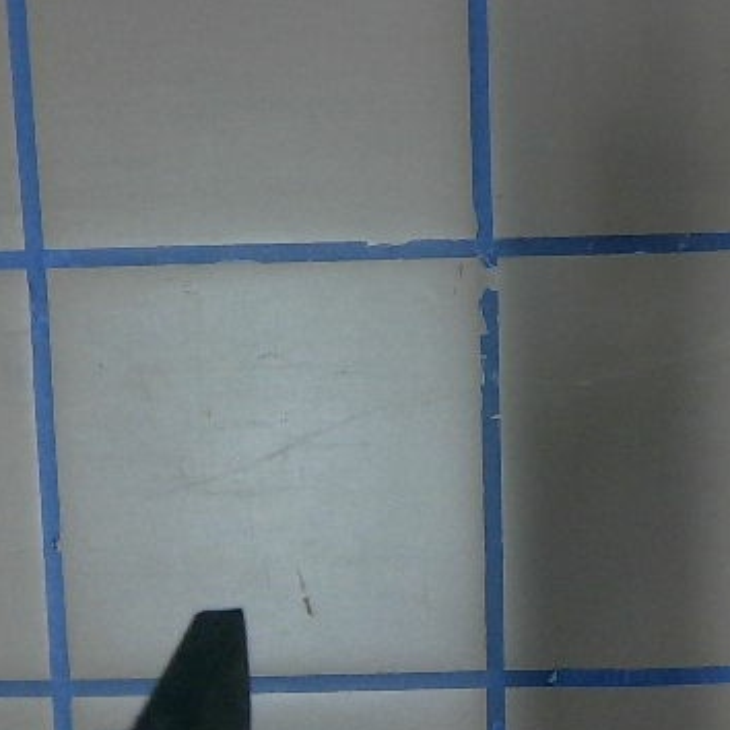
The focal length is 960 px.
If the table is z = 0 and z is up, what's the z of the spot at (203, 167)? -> 0 mm
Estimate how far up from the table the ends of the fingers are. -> 351 mm
